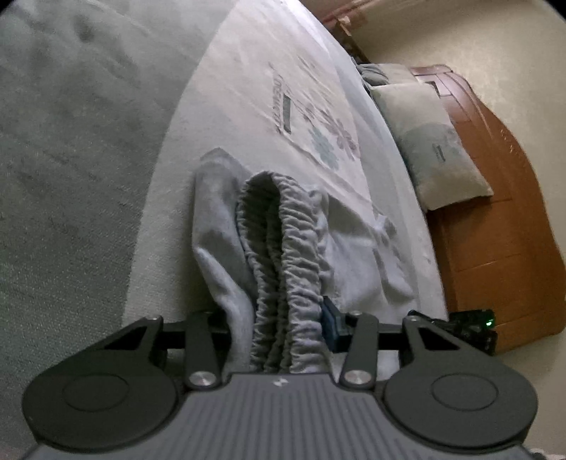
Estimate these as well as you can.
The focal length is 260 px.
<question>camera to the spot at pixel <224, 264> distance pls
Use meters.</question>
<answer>0.123</answer>
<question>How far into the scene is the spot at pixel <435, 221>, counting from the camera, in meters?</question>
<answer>1.028</answer>
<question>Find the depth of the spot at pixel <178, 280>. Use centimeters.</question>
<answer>12.7</answer>
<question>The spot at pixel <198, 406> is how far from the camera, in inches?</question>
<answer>2.0</answer>
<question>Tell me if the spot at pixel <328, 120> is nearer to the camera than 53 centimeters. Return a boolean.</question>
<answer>true</answer>
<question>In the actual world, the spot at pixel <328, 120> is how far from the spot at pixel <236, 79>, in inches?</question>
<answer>8.8</answer>
